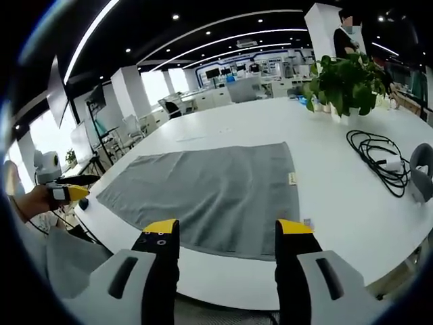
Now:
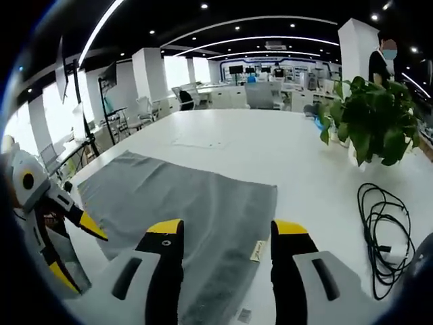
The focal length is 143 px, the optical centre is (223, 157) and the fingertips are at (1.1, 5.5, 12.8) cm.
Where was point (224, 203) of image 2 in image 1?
[253, 160]
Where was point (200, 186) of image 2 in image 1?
[228, 156]
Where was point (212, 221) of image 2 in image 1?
[251, 171]
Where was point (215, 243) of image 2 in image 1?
[260, 184]
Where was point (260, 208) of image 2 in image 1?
[280, 157]
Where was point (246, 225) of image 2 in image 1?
[276, 168]
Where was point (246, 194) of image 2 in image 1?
[267, 151]
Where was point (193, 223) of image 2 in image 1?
[236, 178]
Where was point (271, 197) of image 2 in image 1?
[284, 148]
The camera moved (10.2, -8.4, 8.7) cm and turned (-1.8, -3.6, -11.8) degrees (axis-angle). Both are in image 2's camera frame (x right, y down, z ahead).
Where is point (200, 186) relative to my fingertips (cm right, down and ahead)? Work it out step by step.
Same point in image 1: (228, 156)
Lens distortion: small
Without the rotation = (228, 156) rotated by (1.8, 3.6, 11.8) degrees = (238, 153)
Shift in x = 238 - 200 = 38 px
Pixels from centre = 238 - 223 = 15 px
Depth = (focal length * move right - pixels from centre * move ahead) / shift = (143 * 10.2 - 15 * 8.7) / 38 = (1458.6 - 130.5) / 38 = 1328.1 / 38 = 34.9 cm
Right of the camera ~ -5.8 cm
Down from the camera ~ 7.2 cm
Offset = (right, down, depth) - fingertips = (-5.8, 7.2, 34.9) - (1.1, 5.5, 12.8) = (-6.9, 1.7, 22.1) cm
Between the fingers? no
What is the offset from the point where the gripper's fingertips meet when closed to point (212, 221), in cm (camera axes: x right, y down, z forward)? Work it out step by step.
Same point in image 1: (251, 171)
Lens distortion: too large to triangulate
Depth ~ 26.1 cm
Right of the camera ~ -2.2 cm
Down from the camera ~ 12.5 cm
Offset = (right, down, depth) - fingertips = (-2.2, 12.5, 26.1) - (1.1, 5.5, 12.8) = (-3.3, 7.0, 13.3) cm
Between the fingers? no
